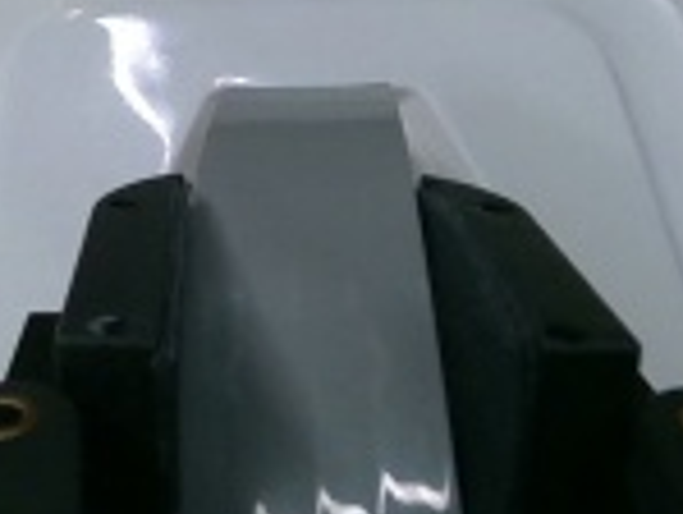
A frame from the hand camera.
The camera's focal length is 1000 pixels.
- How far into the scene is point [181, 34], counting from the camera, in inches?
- about 7.2 in
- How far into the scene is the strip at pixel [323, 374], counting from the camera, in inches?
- about 3.4 in
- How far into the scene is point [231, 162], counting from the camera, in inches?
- about 4.1 in
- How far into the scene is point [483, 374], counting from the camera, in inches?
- about 3.2 in
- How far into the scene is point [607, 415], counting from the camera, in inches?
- about 3.0 in
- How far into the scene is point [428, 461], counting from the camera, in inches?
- about 3.2 in
